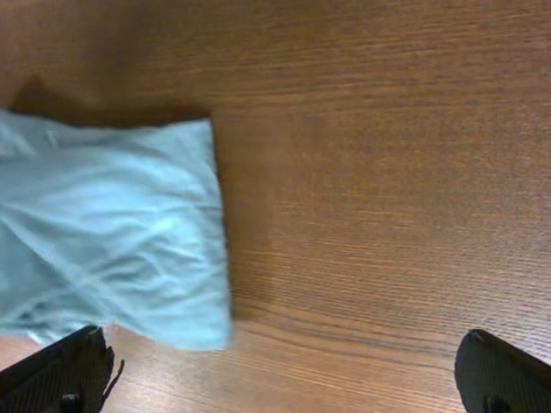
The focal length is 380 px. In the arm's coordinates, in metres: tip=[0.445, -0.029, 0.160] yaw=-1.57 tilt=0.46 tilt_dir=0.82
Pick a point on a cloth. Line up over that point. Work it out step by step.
Cloth: pixel (95, 250)
Spot straight below the gripper: (370, 232)
Error right in the picture ≈ -0.191 m
Error up in the picture ≈ -0.018 m
Picture right, in the arm's axes = (cos(yaw), sin(yaw)) = (cos(-1.57), sin(-1.57)) = (0.001, -1.000)
Picture up, in the arm's axes = (-sin(yaw), cos(yaw)) = (1.000, 0.001)
Move = error right × picture right + error up × picture up = -0.191 × (0.001, -1.000) + (-0.018) × (1.000, 0.001) = (-0.018, 0.191) m
Goal = tip + move = (0.445, -0.029) + (-0.018, 0.191) = (0.427, 0.162) m
Distance to move = √((-0.018)² + 0.191²) = 0.192 m
Lined up before moving (within 0.02 m)? 0.192 ≥ 0.02, so no
